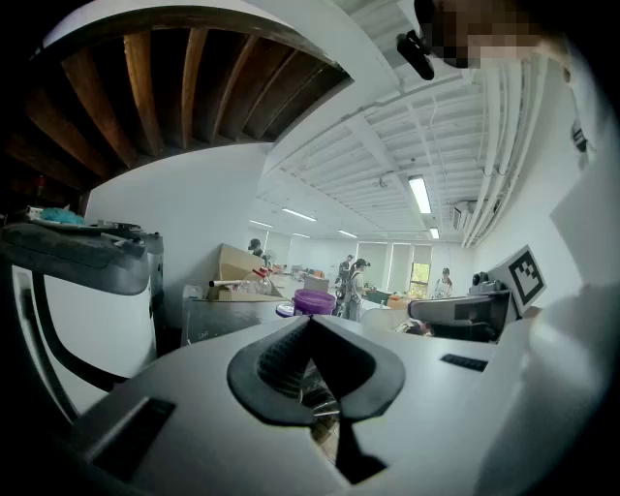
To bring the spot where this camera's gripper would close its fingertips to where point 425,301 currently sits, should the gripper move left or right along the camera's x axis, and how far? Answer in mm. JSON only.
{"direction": "right", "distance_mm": 141}

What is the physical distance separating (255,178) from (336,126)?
1095 millimetres

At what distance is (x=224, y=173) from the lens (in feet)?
4.48

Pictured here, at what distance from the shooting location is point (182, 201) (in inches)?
44.34

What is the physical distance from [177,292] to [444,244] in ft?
21.72

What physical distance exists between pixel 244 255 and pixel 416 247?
17.553ft

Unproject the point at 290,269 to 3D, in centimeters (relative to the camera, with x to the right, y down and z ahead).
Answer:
(-77.2, 93.6, 566.5)

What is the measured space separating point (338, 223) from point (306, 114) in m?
3.77

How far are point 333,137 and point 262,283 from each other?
184.9 centimetres

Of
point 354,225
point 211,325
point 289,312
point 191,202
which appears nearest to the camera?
point 211,325

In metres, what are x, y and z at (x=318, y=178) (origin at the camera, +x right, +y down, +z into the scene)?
(0.163, -1.308, 2.686)

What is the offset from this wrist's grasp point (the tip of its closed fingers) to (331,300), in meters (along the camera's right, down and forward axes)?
(0.076, 0.158, 0.429)

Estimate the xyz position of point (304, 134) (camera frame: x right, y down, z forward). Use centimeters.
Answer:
(-5.4, -117.9, 132.0)

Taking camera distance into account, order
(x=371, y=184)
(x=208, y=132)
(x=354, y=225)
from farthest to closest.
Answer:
(x=354, y=225)
(x=371, y=184)
(x=208, y=132)

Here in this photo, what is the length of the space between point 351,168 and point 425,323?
8.222 feet

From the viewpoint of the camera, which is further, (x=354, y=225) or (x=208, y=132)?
(x=354, y=225)

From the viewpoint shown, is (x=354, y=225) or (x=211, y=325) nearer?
(x=211, y=325)

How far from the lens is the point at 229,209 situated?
4.841ft

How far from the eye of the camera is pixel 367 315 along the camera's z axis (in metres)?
0.19

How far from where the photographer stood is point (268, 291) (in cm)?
111.2

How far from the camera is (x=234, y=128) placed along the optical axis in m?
1.11

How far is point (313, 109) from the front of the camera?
1.03 meters

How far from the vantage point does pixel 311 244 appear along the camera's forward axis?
544.8cm

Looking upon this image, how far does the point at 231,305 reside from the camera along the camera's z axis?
25.20 inches

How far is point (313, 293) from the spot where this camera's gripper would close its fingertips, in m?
0.54

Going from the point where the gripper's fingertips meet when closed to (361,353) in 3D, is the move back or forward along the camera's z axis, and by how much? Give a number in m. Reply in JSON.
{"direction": "back", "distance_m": 0.055}
